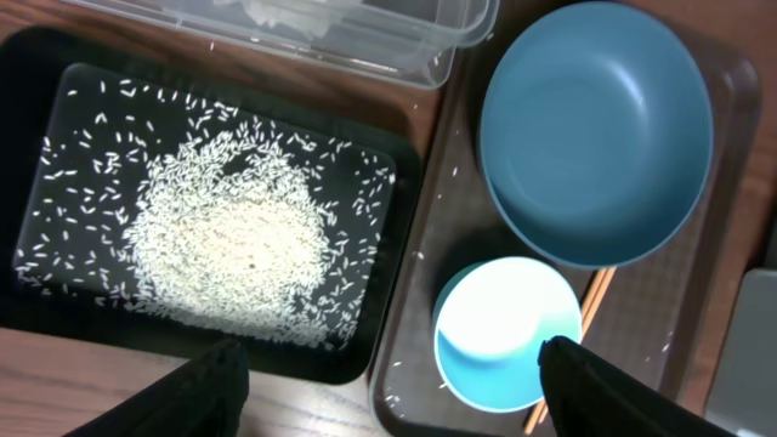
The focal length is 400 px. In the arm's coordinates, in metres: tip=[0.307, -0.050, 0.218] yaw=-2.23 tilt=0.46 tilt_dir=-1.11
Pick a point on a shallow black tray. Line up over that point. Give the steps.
Shallow black tray: pixel (41, 50)
Where the gripper would land: (330, 249)
Offset right in the picture ~ -0.183 m
Offset up in the picture ~ 0.134 m
Picture right, in the arm's axes = (cos(yaw), sin(yaw)) = (cos(-2.23), sin(-2.23)) = (-0.612, -0.790)
Picture up, in the arm's axes = (-sin(yaw), cos(yaw)) = (0.790, -0.612)
Move = offset right * picture right + offset up * picture up = -0.183 * (-0.612, -0.790) + 0.134 * (0.790, -0.612) = (0.218, 0.063) m
Target = tip + move = (0.307, -0.050) + (0.218, 0.063) = (0.525, 0.013) m
Distance to move = sqrt(0.218**2 + 0.063**2) = 0.227 m
Lined up to begin with (within 0.02 m)? 0.227 >= 0.02, so no
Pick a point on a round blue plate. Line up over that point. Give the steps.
Round blue plate: pixel (597, 119)
Where the gripper would land: (330, 249)
Offset right in the picture ~ 0.236 m
Offset up in the picture ~ 0.112 m
Picture right, in the arm's axes = (cos(yaw), sin(yaw)) = (cos(-2.23), sin(-2.23)) = (-0.612, -0.790)
Picture up, in the arm's axes = (-sin(yaw), cos(yaw)) = (0.790, -0.612)
Move = offset right * picture right + offset up * picture up = 0.236 * (-0.612, -0.790) + 0.112 * (0.790, -0.612) = (-0.056, -0.255) m
Target = tip + move = (0.307, -0.050) + (-0.056, -0.255) = (0.251, -0.305) m
Distance to move = sqrt((-0.056)**2 + (-0.255)**2) = 0.261 m
Lined up to begin with (within 0.02 m)? 0.261 >= 0.02, so no
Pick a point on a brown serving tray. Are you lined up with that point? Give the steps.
Brown serving tray: pixel (640, 335)
Where the gripper would land: (330, 249)
Offset right in the picture ~ 0.294 m
Offset up in the picture ~ -0.089 m
Picture right, in the arm's axes = (cos(yaw), sin(yaw)) = (cos(-2.23), sin(-2.23)) = (-0.612, -0.790)
Picture up, in the arm's axes = (-sin(yaw), cos(yaw)) = (0.790, -0.612)
Move = offset right * picture right + offset up * picture up = 0.294 * (-0.612, -0.790) + (-0.089) * (0.790, -0.612) = (-0.250, -0.178) m
Target = tip + move = (0.307, -0.050) + (-0.250, -0.178) = (0.057, -0.228) m
Distance to move = sqrt((-0.250)**2 + (-0.178)**2) = 0.307 m
Lined up (within 0.02 m)? 0.307 >= 0.02, so no
